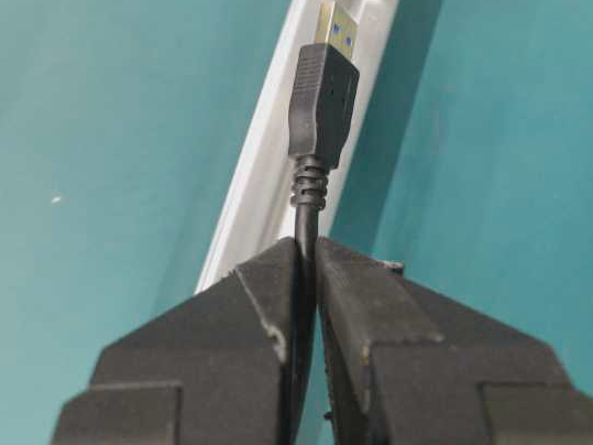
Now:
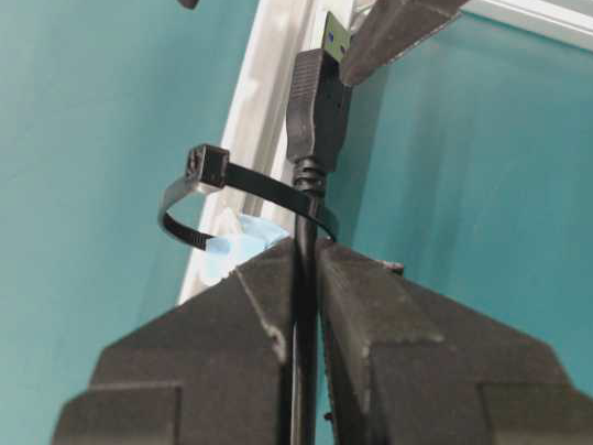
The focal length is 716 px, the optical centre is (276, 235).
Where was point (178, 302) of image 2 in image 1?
[285, 18]
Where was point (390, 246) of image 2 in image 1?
out of view
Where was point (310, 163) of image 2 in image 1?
moved
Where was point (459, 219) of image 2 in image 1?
out of view
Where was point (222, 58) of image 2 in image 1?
out of view
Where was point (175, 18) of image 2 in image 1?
out of view
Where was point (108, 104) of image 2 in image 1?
out of view
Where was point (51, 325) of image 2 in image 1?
[170, 25]
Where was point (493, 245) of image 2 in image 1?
[573, 3]
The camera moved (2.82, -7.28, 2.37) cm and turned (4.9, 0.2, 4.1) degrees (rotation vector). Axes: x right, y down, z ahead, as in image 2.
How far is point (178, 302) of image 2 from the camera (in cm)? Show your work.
In image 1: (285, 18)
Lens distortion: small
Corrected for the turn = (285, 18) rotated by (-4.9, -0.2, -4.1) degrees = (269, 83)
Parallax in y = 83 - 302 = -219 px
Pixels from centre = 83 - 235 = -152 px
Depth = (focal length * move down - pixels from centre * move ahead) / parallax = (716 * (-7.28) - (-152) * 2.37) / (-219) = (-5212.48 - (-360.24)) / (-219) = -4852.24 / (-219) = 22.2 cm
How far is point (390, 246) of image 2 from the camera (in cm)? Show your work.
In image 1: out of view, so can't triangulate
Depth by eye ≈ 23.9 cm
